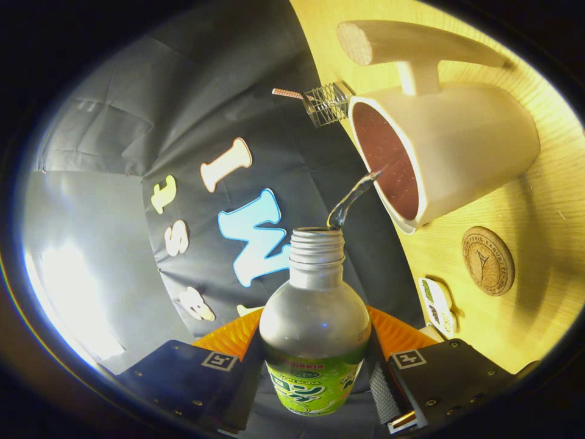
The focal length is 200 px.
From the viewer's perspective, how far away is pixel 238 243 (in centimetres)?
77.6

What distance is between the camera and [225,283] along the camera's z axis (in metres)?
0.802

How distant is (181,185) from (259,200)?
53.7 cm

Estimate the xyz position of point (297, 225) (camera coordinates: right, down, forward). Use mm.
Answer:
(17, 23, 686)

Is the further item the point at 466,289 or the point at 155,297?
the point at 155,297

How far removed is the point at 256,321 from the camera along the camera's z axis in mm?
112

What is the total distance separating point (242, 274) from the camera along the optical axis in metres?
0.762

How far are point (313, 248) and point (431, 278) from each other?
348 mm

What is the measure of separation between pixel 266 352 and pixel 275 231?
619 millimetres

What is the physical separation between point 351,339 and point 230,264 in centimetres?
77.8

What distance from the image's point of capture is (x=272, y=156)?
0.743 m

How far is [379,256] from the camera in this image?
57.8 centimetres

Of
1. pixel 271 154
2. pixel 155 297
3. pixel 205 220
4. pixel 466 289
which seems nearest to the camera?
pixel 466 289

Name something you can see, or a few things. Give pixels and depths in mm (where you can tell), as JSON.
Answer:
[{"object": "thin clear stream", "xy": [352, 200]}, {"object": "round cork coaster", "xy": [489, 261]}, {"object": "small wire holder", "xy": [327, 104]}, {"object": "silver bottle", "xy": [314, 316], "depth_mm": 86}, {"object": "long wooden handle", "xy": [407, 46]}, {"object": "white cup", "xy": [456, 153], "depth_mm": 49}]

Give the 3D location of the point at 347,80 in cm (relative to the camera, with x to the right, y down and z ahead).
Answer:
(10.1, -33.6, 30.6)

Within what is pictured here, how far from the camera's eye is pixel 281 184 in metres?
0.723

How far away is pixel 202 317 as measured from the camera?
87.9 centimetres

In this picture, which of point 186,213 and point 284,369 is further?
point 186,213
